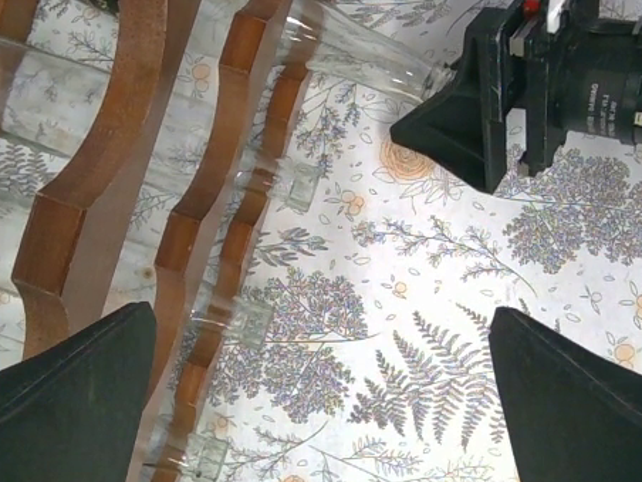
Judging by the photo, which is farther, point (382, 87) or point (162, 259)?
point (382, 87)

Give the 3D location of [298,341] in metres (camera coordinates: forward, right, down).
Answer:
(0.429, -0.015, 0.070)

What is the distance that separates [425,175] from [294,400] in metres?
0.181

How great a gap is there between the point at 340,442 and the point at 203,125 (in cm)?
24.0

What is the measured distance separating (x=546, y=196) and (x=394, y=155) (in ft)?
0.351

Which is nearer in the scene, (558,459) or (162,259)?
(558,459)

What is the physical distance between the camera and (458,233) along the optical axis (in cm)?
41.8

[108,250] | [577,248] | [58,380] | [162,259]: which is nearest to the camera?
[58,380]

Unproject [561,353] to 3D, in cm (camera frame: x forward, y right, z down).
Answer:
(10.6, 4.2, 2.0)

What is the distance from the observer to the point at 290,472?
1.412ft

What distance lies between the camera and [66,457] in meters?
0.100

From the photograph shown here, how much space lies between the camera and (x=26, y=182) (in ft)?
1.469

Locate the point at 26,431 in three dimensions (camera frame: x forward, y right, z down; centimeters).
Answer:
(8.7, -4.2, 2.7)

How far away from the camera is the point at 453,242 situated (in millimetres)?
418

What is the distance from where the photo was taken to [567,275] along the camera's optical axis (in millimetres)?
410

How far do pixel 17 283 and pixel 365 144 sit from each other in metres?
0.282

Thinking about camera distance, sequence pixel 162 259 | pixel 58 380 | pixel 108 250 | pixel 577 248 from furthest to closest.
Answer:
1. pixel 577 248
2. pixel 162 259
3. pixel 108 250
4. pixel 58 380

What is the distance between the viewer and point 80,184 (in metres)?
0.185

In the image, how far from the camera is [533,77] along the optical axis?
28.5 centimetres

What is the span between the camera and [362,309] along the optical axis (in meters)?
0.425

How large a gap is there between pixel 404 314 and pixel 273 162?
0.449ft

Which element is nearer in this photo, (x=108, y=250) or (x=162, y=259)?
(x=108, y=250)

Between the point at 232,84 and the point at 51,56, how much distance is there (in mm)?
177
